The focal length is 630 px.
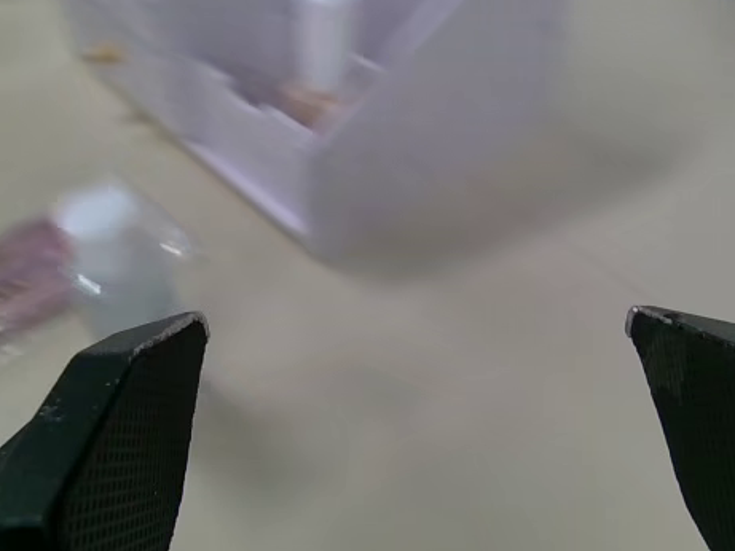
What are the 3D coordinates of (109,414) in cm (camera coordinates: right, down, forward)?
(-2.6, 1.4, 6.4)

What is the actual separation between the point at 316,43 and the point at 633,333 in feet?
0.682

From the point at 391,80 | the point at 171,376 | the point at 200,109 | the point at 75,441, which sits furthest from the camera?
the point at 200,109

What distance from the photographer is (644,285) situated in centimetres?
30.7

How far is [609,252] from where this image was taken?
0.325m

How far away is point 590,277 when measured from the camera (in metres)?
0.311

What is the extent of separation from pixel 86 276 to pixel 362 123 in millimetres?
140

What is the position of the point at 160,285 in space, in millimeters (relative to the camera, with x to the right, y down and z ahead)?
(-68, 3, 204)

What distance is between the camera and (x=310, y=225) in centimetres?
30.3

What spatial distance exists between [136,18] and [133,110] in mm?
90

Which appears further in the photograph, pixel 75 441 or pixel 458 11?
pixel 458 11

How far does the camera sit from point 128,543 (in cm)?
6.7

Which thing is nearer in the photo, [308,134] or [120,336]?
[120,336]

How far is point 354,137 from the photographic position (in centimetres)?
28.2

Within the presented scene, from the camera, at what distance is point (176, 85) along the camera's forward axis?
0.334 meters

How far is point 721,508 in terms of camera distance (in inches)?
3.00

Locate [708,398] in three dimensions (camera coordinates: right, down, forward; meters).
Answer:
(0.043, 0.016, 0.079)

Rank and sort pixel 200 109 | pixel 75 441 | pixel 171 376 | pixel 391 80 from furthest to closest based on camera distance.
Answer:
pixel 200 109, pixel 391 80, pixel 171 376, pixel 75 441

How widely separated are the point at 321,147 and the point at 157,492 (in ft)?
0.698

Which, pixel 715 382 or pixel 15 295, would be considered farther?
pixel 15 295

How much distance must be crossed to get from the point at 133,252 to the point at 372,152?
138 mm

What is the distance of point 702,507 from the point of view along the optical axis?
8.0 cm

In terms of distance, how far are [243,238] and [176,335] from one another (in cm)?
24.5
